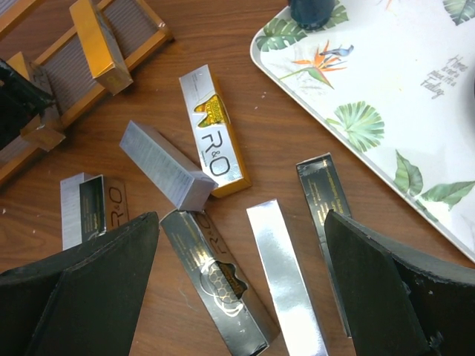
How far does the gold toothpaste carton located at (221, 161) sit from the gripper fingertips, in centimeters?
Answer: 22.7 centimetres
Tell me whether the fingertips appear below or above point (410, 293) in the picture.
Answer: above
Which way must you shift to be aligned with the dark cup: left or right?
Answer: right
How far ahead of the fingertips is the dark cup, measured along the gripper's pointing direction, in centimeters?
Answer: 35.0 centimetres
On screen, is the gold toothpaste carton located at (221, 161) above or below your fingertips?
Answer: above
